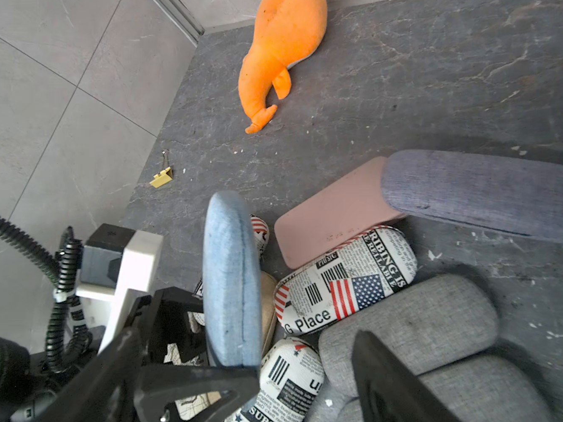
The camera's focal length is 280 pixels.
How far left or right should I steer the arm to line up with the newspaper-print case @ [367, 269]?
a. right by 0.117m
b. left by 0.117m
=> a. right by 0.117m
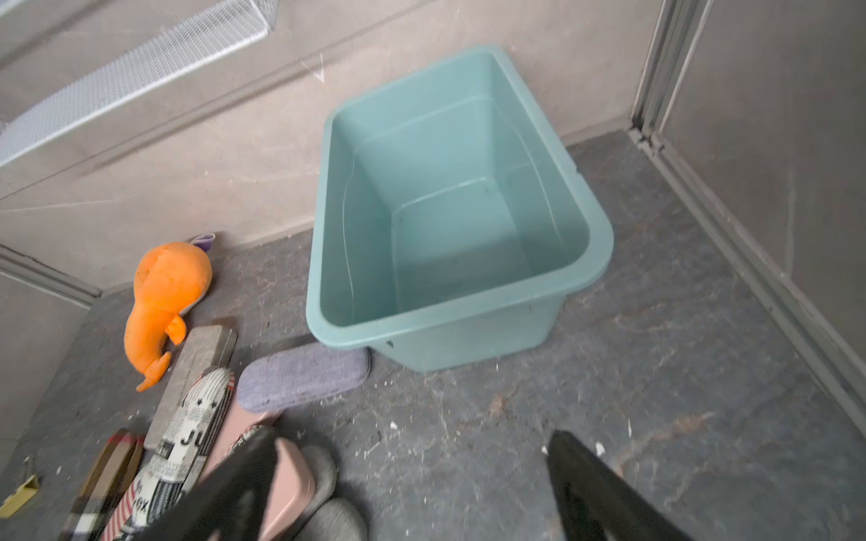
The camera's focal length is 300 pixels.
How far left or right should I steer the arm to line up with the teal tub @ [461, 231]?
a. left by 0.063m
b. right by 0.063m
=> b. right by 0.063m
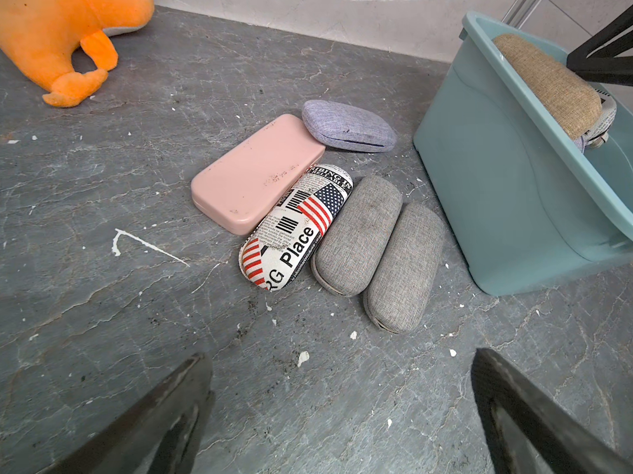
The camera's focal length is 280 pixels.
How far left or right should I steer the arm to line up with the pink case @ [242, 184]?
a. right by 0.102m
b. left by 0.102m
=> b. left by 0.102m
